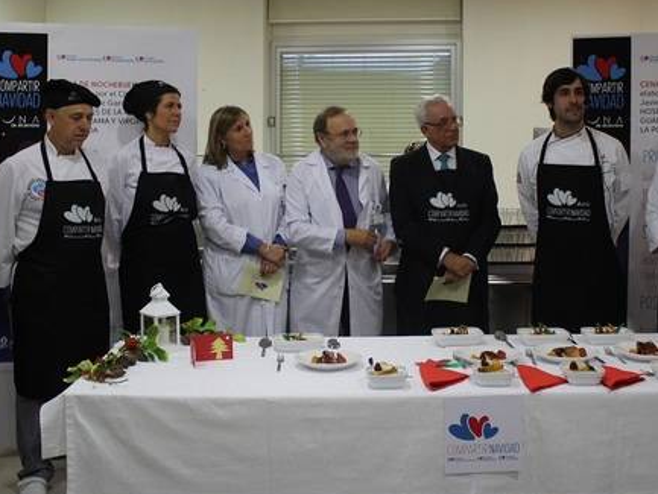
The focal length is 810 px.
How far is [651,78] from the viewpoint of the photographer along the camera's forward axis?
3903mm

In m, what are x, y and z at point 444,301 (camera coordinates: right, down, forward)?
(0.46, 0.22, 3.21)

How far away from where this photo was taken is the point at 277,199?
3.46m

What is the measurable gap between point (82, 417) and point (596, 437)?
1.29m

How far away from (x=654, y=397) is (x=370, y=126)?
525cm

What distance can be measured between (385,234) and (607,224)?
0.91 metres

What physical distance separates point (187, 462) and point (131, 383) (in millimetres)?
254

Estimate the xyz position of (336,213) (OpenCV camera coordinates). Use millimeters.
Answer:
(32, -140, 3409)

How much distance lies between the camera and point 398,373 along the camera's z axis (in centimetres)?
210

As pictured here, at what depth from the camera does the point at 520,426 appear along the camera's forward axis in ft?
6.61

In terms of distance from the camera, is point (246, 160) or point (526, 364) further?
point (246, 160)

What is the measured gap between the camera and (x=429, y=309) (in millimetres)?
3241

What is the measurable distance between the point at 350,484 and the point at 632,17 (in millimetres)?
5550

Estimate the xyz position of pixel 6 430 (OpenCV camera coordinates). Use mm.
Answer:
(-1429, 816, 3588)

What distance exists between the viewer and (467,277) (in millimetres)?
3150

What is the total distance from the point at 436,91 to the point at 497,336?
4665 mm

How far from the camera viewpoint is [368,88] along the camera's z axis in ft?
23.1

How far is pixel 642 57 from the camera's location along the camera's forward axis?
391 cm

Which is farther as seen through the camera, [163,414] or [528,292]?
[528,292]

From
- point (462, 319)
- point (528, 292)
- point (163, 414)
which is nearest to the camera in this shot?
point (163, 414)

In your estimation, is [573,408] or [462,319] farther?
[462,319]

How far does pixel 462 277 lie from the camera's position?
10.3 feet

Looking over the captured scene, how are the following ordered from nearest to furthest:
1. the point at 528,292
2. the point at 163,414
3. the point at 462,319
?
the point at 163,414 < the point at 462,319 < the point at 528,292
